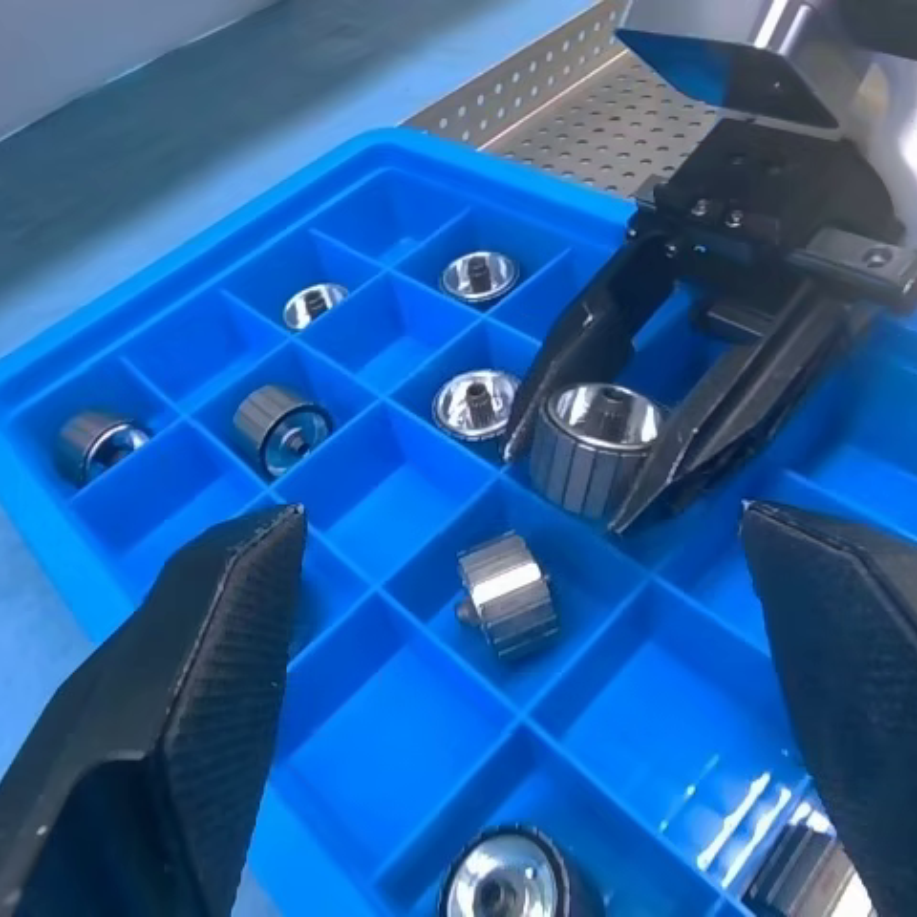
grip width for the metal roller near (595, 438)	2.8 centimetres
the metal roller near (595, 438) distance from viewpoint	18.8 centimetres
